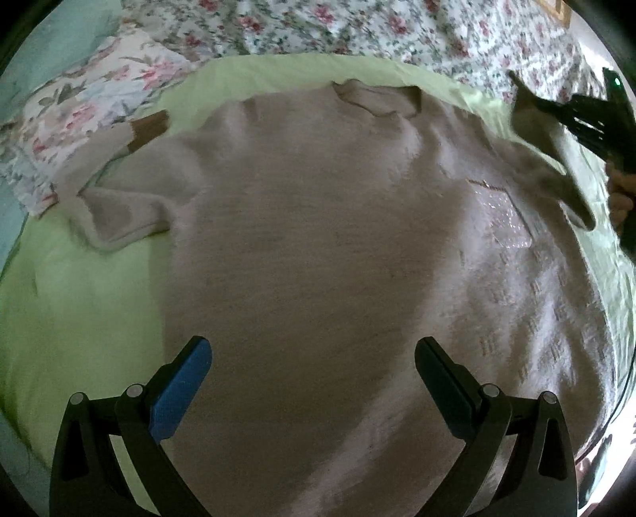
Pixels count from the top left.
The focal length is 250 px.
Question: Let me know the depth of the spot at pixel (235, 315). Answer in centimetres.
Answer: roughly 15.2 centimetres

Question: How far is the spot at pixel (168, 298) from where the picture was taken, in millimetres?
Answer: roughly 155 millimetres

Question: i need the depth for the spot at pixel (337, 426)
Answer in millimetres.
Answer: roughly 119 millimetres

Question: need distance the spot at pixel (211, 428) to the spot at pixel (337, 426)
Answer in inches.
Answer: roughly 2.9 inches

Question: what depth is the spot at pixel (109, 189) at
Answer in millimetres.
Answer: roughly 185 millimetres

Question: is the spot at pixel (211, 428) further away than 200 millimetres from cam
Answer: no

